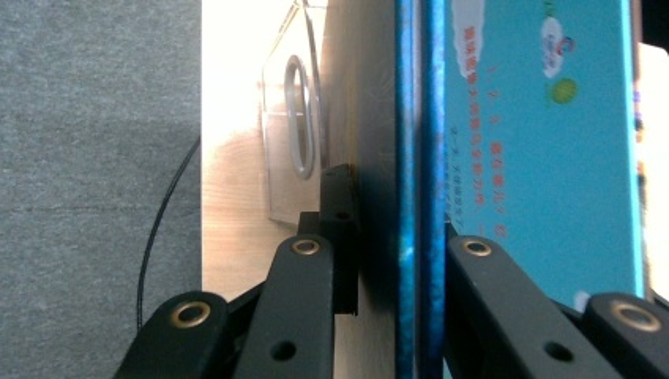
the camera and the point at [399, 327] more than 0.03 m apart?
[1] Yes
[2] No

[1]

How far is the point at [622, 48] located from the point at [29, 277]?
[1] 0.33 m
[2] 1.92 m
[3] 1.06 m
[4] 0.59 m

[3]

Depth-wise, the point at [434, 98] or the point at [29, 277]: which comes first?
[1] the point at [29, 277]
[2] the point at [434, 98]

[2]

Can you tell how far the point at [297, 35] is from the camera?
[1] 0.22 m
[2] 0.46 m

[1]

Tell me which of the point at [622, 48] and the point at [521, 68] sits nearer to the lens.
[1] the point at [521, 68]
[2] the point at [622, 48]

[2]

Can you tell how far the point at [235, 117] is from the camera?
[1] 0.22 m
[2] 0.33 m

[2]

